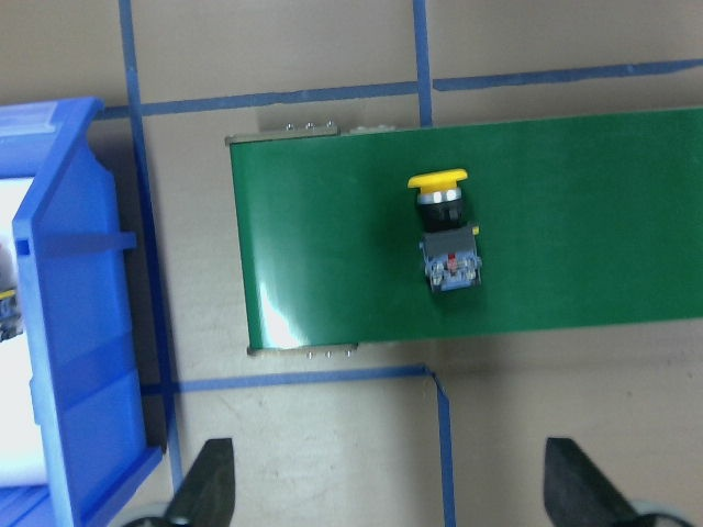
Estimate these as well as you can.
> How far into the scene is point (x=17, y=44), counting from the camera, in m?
0.382 m.
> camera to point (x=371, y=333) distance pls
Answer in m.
0.344 m.
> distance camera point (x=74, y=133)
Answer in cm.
33.5 cm.
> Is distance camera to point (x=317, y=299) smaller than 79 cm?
Yes.
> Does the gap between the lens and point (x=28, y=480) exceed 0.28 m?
Yes.
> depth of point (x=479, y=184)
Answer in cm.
33.1 cm.
